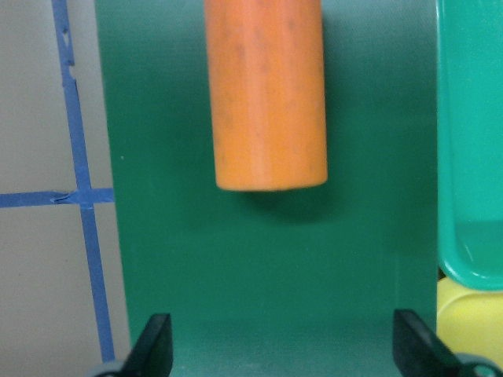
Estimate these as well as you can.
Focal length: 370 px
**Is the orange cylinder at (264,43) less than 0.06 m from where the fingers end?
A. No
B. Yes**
A

